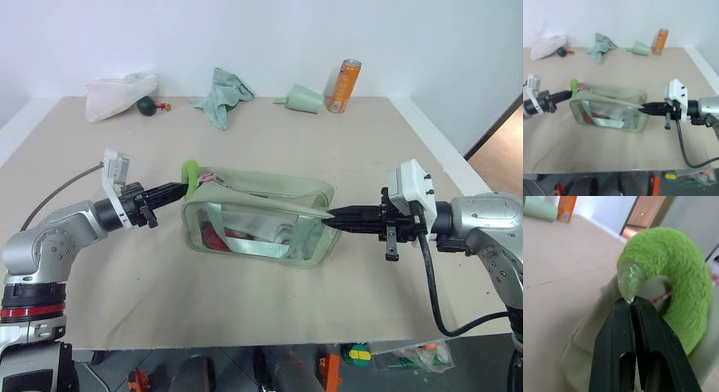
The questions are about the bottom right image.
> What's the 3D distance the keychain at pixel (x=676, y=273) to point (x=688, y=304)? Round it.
2 cm
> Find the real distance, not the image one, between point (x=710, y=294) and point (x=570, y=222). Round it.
65 cm
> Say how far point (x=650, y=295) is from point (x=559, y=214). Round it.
59 cm
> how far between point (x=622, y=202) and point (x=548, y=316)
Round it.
100 cm
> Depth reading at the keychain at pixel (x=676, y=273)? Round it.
10 cm
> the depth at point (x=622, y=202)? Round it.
101 cm
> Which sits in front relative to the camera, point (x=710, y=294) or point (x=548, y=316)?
point (x=710, y=294)
